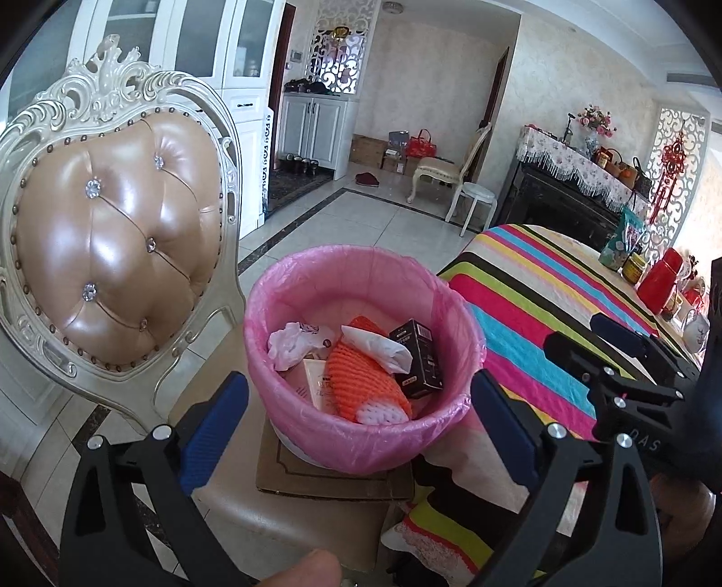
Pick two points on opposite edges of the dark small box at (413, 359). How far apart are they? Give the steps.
Actual size ≈ 8.8 cm
Edges: (405, 323), (423, 396)
Size in pixels = √((423 − 405)² + (396 − 323)²) = 75 px
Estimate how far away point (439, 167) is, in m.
2.633
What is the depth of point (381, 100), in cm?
332.7
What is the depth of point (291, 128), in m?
2.703
